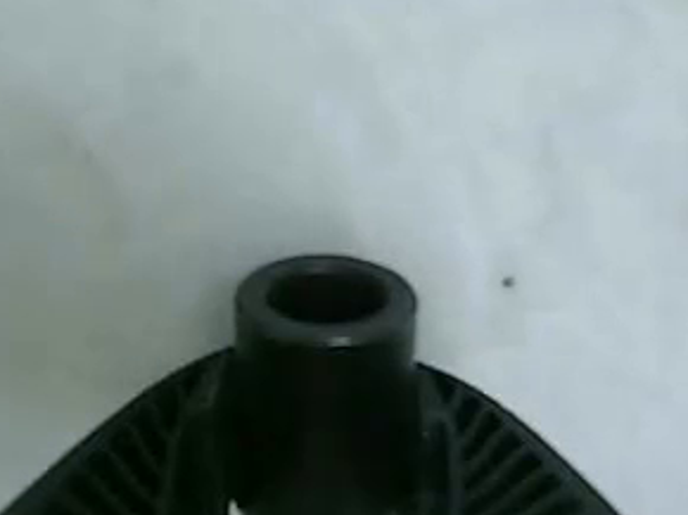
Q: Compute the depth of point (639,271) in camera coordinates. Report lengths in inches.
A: 4.5 inches
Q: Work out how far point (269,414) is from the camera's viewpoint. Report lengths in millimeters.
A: 114 millimeters
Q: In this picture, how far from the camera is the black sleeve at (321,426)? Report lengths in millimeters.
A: 113 millimeters
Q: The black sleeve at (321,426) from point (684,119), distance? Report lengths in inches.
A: 1.9 inches
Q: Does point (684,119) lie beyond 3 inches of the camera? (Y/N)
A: Y
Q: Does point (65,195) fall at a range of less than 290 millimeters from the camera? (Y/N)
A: Y
